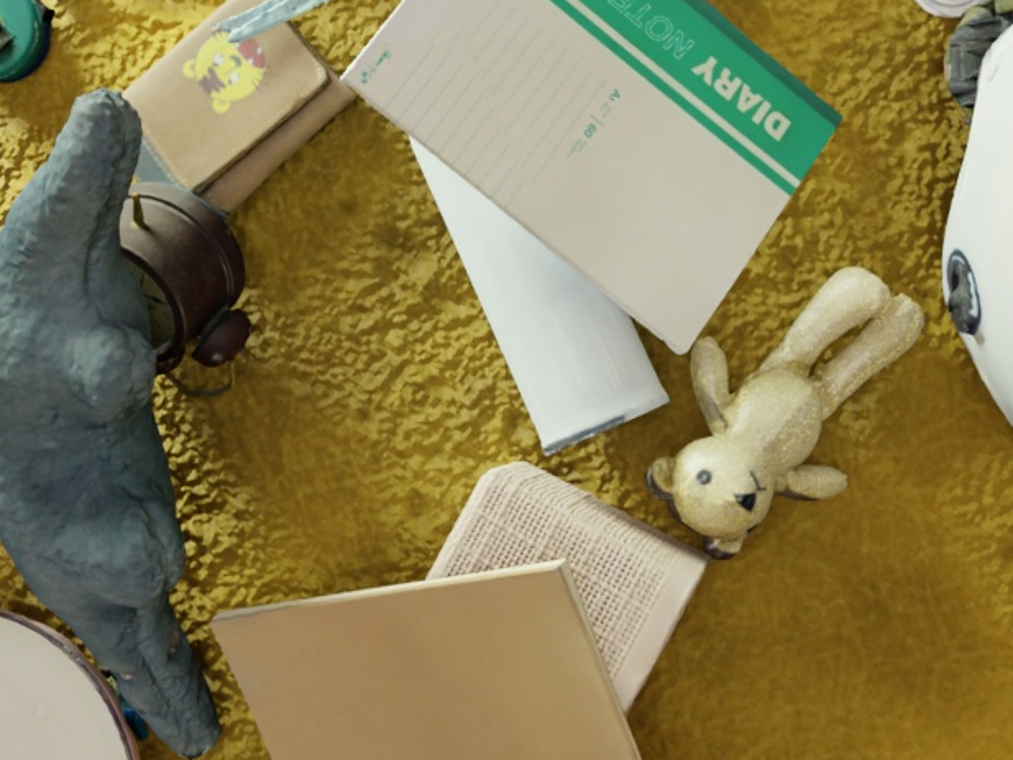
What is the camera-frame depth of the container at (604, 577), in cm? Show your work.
Edge pixels: (457, 518), (671, 635)
Actual size across the line of sight ≈ 11.7 cm
Size in the image = sqrt((671 - 457)^2 + (635 - 518)^2) = 244 px
Focal length ≈ 1510 px
Depth = focal length * actual size / size in the image = 1510 * 11.7 / 244 = 72.4 cm
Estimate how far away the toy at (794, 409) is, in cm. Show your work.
Edge pixels: (853, 267), (713, 557)
Actual size across the line of sight ≈ 15.4 cm
Size in the image = sqrt((853 - 713)^2 + (557 - 267)^2) = 322 px
Depth = focal length * actual size / size in the image = 1510 * 15.4 / 322 = 72.2 cm
